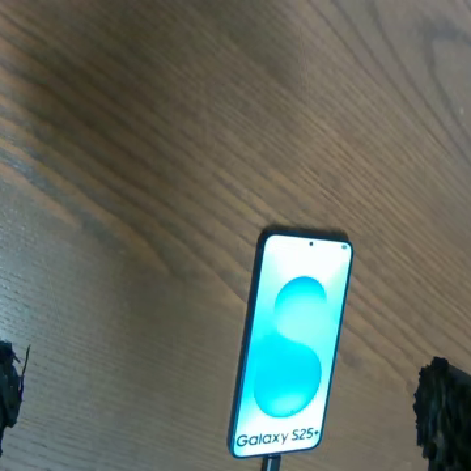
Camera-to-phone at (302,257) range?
Roughly 28.8 cm.
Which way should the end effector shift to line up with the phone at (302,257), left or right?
Right, as far as I can tell.
